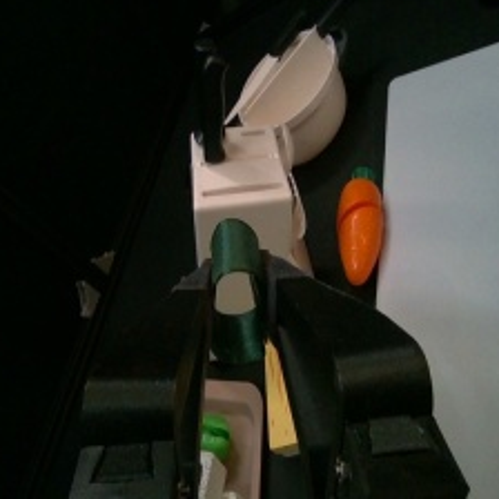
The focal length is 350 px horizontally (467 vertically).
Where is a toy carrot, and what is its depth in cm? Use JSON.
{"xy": [361, 212], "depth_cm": 28.1}
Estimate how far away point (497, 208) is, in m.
0.258
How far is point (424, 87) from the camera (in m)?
0.346
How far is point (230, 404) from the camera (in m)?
0.303
